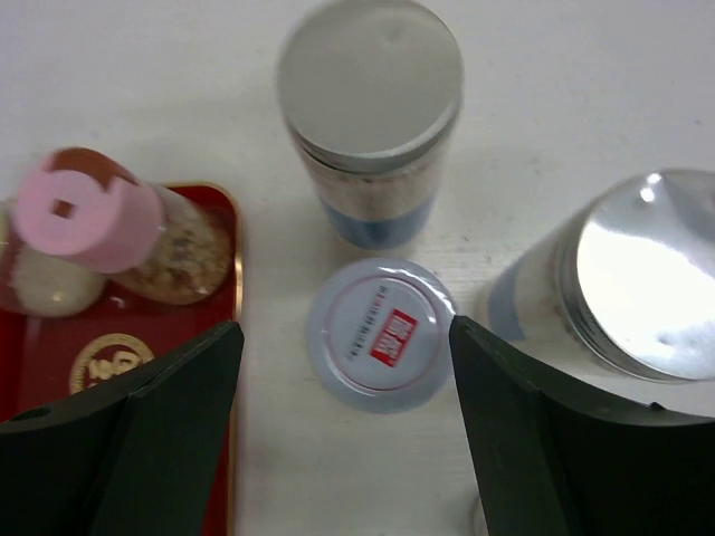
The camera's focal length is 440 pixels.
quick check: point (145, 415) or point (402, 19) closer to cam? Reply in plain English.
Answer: Point (145, 415) is nearer the lens.
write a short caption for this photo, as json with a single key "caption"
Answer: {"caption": "a gripper reaching over several lidded containers on a pale surface"}
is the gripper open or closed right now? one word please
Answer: open
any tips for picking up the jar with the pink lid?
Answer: grip gently and keep it steady
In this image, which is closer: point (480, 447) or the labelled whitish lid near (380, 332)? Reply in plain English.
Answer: Pretty sure it's point (480, 447).
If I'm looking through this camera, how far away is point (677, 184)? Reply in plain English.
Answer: About 12.1 centimeters.
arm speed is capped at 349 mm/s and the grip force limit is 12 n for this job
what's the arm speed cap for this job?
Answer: 349 mm/s
